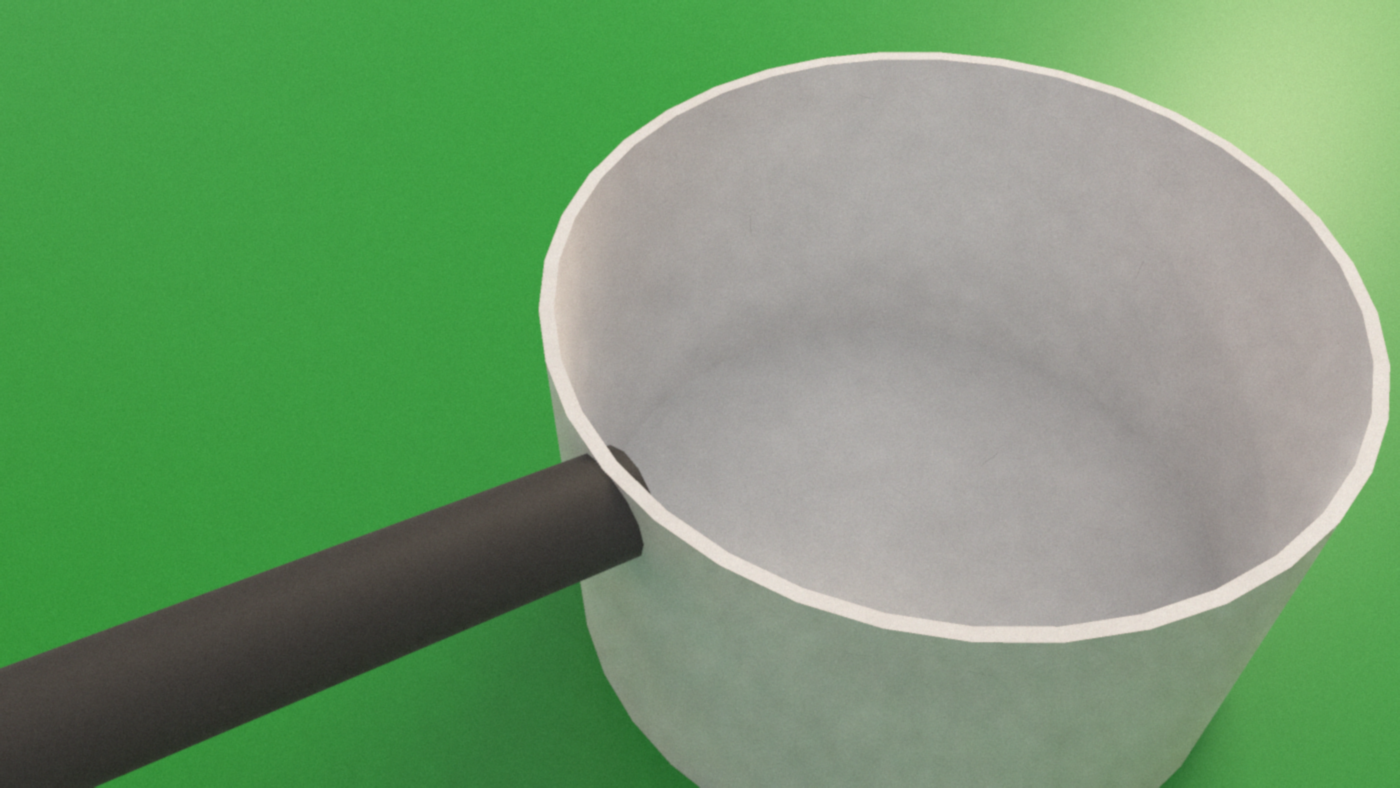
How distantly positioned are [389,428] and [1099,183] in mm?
201

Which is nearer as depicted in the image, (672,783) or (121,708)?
(121,708)

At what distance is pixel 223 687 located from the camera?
202 mm

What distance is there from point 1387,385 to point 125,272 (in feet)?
1.15

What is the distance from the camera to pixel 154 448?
36.9 cm

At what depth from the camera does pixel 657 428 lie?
0.37 meters

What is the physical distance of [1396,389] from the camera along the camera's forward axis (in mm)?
385

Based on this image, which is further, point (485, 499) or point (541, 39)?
point (541, 39)

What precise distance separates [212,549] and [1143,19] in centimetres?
38.9

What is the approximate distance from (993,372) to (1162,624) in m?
0.17

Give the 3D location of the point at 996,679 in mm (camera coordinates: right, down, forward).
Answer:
(50, 49, 227)

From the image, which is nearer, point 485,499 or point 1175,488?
point 485,499

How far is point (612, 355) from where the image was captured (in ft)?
1.10

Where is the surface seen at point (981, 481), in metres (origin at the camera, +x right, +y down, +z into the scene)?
(0.075, 0.023, 0.357)

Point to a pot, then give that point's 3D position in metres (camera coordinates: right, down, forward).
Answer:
(861, 434), at (0.044, 0.011, 0.368)

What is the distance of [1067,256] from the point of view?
0.36 meters

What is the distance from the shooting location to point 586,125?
1.537 ft

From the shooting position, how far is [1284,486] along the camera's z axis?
0.983 feet
